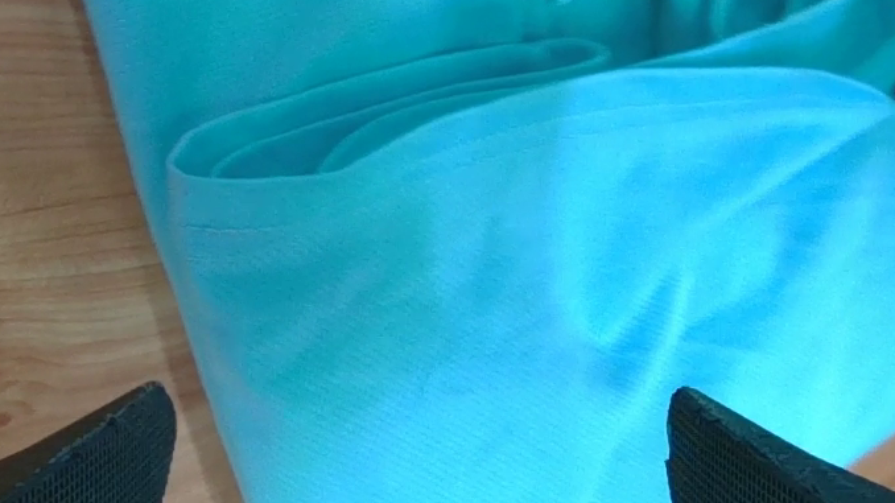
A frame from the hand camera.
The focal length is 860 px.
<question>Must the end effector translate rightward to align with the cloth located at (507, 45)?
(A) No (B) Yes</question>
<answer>B</answer>
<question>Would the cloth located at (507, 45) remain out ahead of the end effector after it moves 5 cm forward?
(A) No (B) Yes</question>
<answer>B</answer>
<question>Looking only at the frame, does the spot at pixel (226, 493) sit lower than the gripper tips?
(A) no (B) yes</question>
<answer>B</answer>
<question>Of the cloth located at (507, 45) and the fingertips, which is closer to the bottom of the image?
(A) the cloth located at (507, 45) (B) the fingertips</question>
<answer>B</answer>
